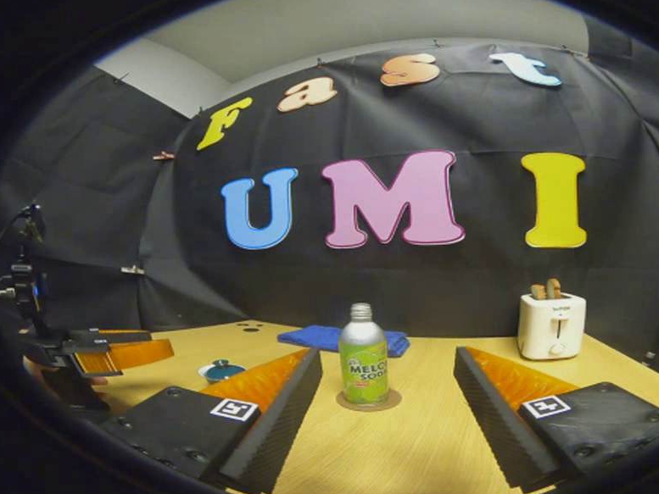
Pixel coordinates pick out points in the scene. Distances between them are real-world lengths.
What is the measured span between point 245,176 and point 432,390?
2.936ft

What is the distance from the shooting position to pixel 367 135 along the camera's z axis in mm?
632

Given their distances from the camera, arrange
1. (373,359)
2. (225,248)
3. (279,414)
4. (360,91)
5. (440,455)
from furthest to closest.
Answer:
1. (225,248)
2. (360,91)
3. (373,359)
4. (440,455)
5. (279,414)

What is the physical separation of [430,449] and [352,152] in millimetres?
728

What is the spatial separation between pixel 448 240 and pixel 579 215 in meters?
0.373

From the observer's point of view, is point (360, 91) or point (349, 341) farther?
point (360, 91)

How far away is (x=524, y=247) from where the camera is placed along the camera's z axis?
0.471 m

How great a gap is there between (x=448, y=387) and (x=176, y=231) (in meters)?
0.960

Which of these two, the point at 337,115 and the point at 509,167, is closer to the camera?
the point at 509,167

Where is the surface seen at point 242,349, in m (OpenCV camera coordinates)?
(-0.243, 0.292, 0.594)

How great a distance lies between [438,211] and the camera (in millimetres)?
562

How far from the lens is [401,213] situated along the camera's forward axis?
23.78 inches

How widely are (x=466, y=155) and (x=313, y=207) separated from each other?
0.433m

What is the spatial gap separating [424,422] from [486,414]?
0.832 ft

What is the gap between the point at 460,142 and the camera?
1.723 feet

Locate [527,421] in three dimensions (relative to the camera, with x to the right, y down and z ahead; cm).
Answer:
(6.1, 6.5, 4.3)

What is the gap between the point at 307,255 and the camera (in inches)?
28.86

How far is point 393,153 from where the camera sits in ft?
1.977

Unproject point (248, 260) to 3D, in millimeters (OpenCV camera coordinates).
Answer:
(-279, 47, 846)

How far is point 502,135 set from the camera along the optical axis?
47.0 centimetres

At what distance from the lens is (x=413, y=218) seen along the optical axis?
59.2 cm

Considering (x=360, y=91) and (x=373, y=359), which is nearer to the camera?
(x=373, y=359)

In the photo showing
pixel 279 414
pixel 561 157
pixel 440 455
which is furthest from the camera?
pixel 561 157
